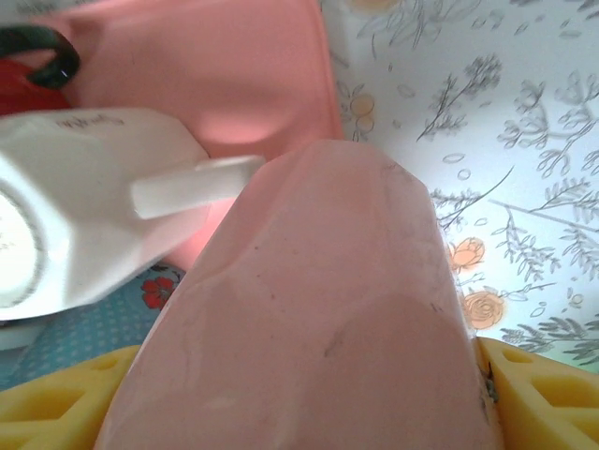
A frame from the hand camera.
Question: How far into the scene is the point at (319,74), counting from the camera?
Answer: 7.6 inches

Question: Need the closer of the point at (385,415) and the point at (108,19) to the camera.
Answer: The point at (385,415)

Question: I need to know: is the point at (400,54) over 10 inches from the camera?
Answer: No

Question: How far does the camera sit from the point at (336,192)?
Answer: 3.5 inches

Question: Taking 5 inches as the threshold, is the point at (51,399) beyond it from the camera?
Answer: No

Question: Depth estimate for the point at (209,81), please.
Answer: 7.8 inches

